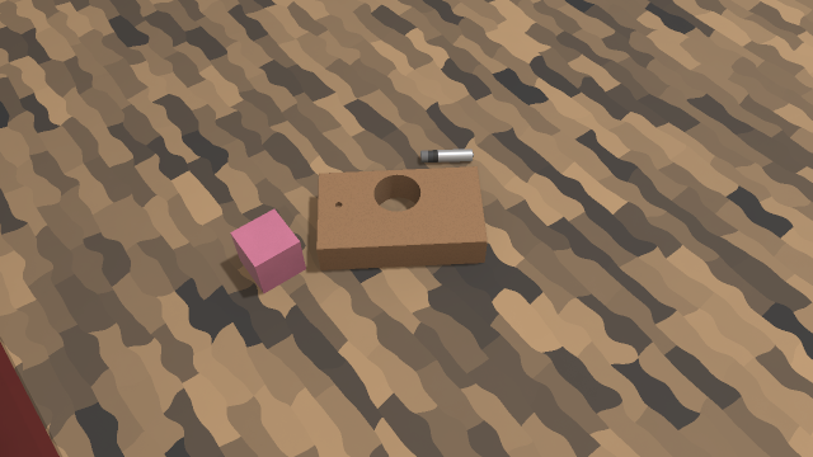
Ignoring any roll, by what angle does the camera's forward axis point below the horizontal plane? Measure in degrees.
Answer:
54
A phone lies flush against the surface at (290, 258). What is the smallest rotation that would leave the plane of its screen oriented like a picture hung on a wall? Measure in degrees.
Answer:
0
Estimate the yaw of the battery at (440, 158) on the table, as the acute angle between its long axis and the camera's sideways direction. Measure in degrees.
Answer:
2
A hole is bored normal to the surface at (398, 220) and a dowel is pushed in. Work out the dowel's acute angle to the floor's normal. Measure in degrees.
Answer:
0
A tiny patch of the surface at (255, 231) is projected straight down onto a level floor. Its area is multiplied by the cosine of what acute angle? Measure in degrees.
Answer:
0
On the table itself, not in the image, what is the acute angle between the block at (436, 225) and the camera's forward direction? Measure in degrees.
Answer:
88
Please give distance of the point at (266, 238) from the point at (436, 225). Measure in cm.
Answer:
12.8
